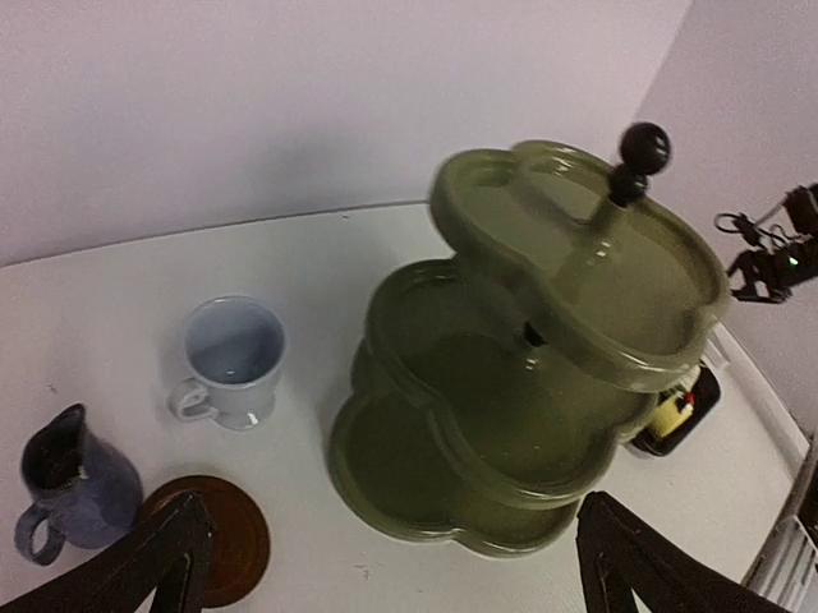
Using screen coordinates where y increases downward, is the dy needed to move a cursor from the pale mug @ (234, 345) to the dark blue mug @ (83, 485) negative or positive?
positive
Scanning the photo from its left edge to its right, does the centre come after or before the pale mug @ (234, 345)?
after
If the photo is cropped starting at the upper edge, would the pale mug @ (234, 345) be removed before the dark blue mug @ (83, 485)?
yes
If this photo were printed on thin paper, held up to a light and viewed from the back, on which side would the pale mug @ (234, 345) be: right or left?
right
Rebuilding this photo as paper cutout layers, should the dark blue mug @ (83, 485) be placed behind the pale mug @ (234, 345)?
no
